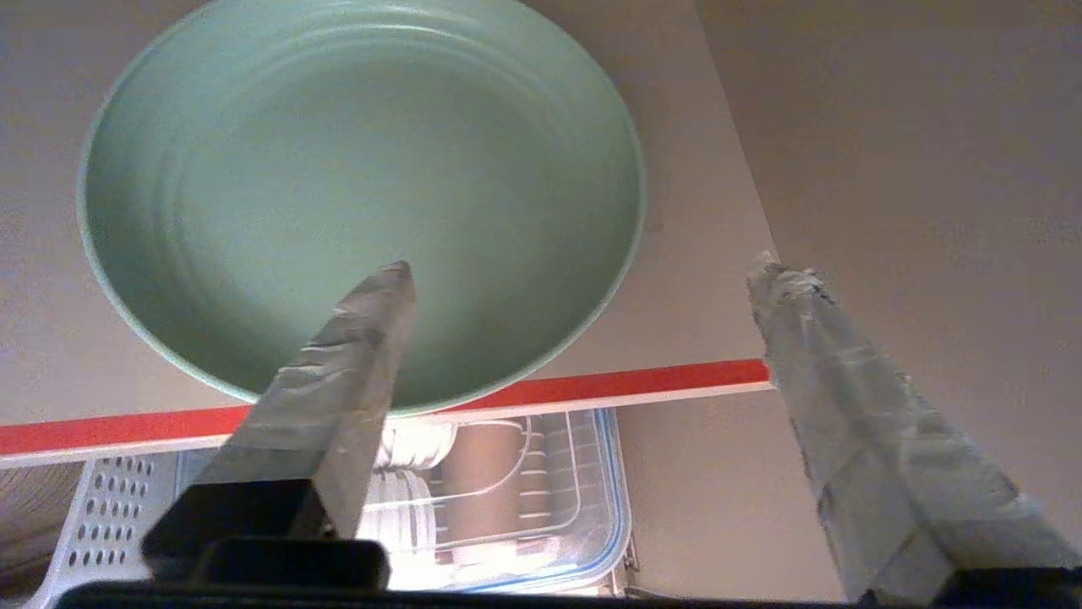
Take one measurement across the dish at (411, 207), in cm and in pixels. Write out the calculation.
Real span ≈ 19.7 cm
Endpoints: (78, 207), (643, 207)
Span in pixels = 643 − 78 = 565 px
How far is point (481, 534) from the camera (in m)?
0.367
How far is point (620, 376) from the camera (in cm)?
21.2
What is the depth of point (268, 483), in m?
0.070
